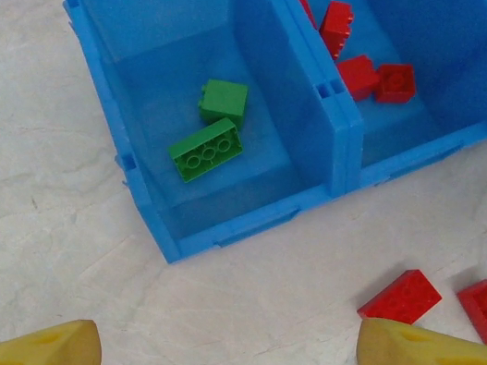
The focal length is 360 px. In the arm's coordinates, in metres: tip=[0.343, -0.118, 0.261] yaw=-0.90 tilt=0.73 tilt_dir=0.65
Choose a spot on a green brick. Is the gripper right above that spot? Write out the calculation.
Green brick: pixel (214, 144)
Spot straight below the gripper: (221, 314)
Gap right in the image ≈ -0.007 m
Gap up in the image ≈ 0.149 m
Image right, in the arm's axes = (cos(yaw), sin(yaw)) = (cos(-0.90), sin(-0.90)) = (0.622, -0.783)
Image up, in the arm's axes = (-sin(yaw), cos(yaw)) = (0.783, 0.622)
Move = gap right × image right + gap up × image up = -0.007 × (0.622, -0.783) + 0.149 × (0.783, 0.622) = (0.112, 0.098) m
Goal = tip + move = (0.343, -0.118) + (0.112, 0.098) = (0.455, -0.020) m
Distance to move = √(0.112² + 0.098²) = 0.149 m
Lined up (within 0.02 m)? 0.149 ≥ 0.02, so no
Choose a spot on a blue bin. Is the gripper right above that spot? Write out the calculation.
Blue bin: pixel (161, 36)
Spot straight below the gripper: (221, 314)
Gap right in the image ≈ -0.061 m
Gap up in the image ≈ 0.272 m
Image right, in the arm's axes = (cos(yaw), sin(yaw)) = (cos(-0.90), sin(-0.90)) = (0.622, -0.783)
Image up, in the arm's axes = (-sin(yaw), cos(yaw)) = (0.783, 0.622)
Move = gap right × image right + gap up × image up = -0.061 × (0.622, -0.783) + 0.272 × (0.783, 0.622) = (0.175, 0.217) m
Goal = tip + move = (0.343, -0.118) + (0.175, 0.217) = (0.518, 0.099) m
Distance to move = √(0.175² + 0.217²) = 0.279 m
Lined up (within 0.02 m)? 0.279 ≥ 0.02, so no
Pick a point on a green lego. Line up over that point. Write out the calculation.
Green lego: pixel (223, 101)
Spot straight below the gripper: (221, 314)
Gap right in the image ≈ 0.001 m
Gap up in the image ≈ 0.188 m
Image right, in the arm's axes = (cos(yaw), sin(yaw)) = (cos(-0.90), sin(-0.90)) = (0.622, -0.783)
Image up, in the arm's axes = (-sin(yaw), cos(yaw)) = (0.783, 0.622)
Move = gap right × image right + gap up × image up = 0.001 × (0.622, -0.783) + 0.188 × (0.783, 0.622) = (0.148, 0.116) m
Goal = tip + move = (0.343, -0.118) + (0.148, 0.116) = (0.491, -0.002) m
Distance to move = √(0.148² + 0.116²) = 0.188 m
Already lined up (within 0.02 m)? 0.188 ≥ 0.02, so no
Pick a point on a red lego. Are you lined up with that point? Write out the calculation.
Red lego: pixel (409, 297)
Spot straight below the gripper: (221, 314)
Gap right in the image ≈ 0.161 m
Gap up in the image ≈ 0.014 m
Image right, in the arm's axes = (cos(yaw), sin(yaw)) = (cos(-0.90), sin(-0.90)) = (0.622, -0.783)
Image up, in the arm's axes = (-sin(yaw), cos(yaw)) = (0.783, 0.622)
Move = gap right × image right + gap up × image up = 0.161 × (0.622, -0.783) + 0.014 × (0.783, 0.622) = (0.111, -0.117) m
Goal = tip + move = (0.343, -0.118) + (0.111, -0.117) = (0.454, -0.235) m
Distance to move = √(0.111² + (-0.117)²) = 0.161 m
Lined up (within 0.02 m)? 0.161 ≥ 0.02, so no
